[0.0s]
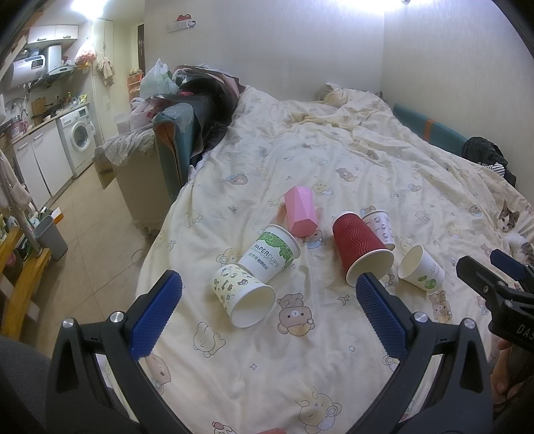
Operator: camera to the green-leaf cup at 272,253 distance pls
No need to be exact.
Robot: 11 inches.
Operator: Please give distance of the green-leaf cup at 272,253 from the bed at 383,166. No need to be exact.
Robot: 23 inches.
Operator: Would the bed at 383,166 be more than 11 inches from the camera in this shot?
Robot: Yes.
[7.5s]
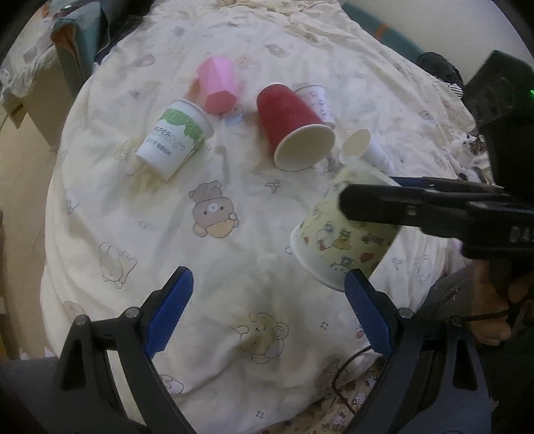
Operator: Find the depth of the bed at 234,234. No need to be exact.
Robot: 9 inches.
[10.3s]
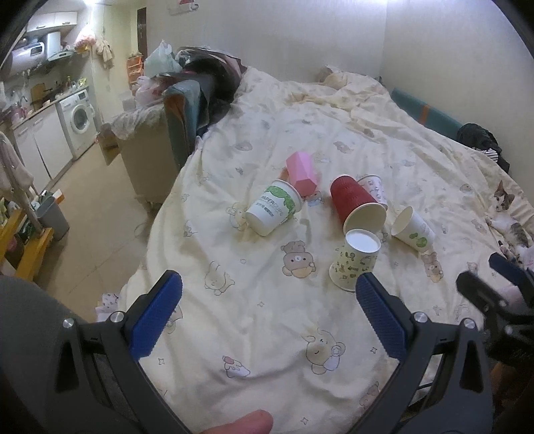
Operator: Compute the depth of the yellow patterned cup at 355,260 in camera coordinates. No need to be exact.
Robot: 10 inches.
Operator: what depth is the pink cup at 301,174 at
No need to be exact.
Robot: 16 inches.
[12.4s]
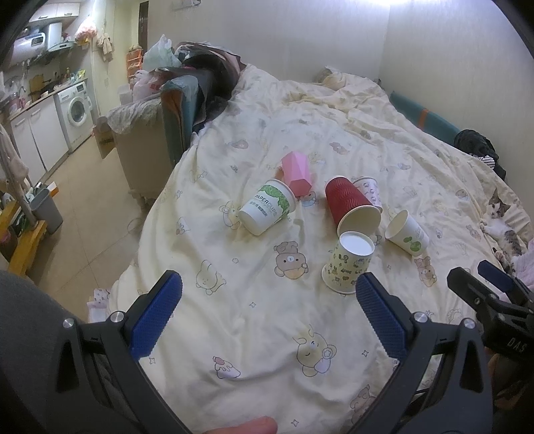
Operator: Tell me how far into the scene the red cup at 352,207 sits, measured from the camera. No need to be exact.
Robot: 12 inches.
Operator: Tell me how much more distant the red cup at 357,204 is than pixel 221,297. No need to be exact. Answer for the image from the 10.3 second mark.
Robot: 3 inches.
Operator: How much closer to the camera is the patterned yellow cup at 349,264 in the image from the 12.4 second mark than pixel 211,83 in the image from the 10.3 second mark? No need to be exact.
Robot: 18 inches.
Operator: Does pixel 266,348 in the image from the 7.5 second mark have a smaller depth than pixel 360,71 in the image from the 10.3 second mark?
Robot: Yes.
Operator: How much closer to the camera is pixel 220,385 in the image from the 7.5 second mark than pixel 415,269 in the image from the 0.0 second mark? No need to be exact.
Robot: 5 inches.
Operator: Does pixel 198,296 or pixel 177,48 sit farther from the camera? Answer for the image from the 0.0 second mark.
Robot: Pixel 177,48.
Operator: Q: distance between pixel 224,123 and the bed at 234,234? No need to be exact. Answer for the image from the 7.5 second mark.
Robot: 7 inches.
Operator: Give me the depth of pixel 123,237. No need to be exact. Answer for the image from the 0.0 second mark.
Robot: 40 inches.
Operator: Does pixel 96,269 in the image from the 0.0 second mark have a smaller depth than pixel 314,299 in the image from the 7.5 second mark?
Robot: No.
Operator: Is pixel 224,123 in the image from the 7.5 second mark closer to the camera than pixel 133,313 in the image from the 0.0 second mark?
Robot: No.
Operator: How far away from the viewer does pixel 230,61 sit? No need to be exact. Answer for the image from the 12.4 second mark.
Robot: 41 inches.
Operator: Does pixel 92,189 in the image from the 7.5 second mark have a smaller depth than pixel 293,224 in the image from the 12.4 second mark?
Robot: Yes.
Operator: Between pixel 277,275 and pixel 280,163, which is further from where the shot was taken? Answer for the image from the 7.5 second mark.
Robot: Pixel 280,163.
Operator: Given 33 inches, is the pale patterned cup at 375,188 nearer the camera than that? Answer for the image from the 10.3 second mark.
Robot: Yes.
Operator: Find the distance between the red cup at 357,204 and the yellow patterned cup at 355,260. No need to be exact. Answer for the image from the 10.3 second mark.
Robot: 4 inches.
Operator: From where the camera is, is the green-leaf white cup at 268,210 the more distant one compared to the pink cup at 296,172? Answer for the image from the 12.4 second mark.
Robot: No.
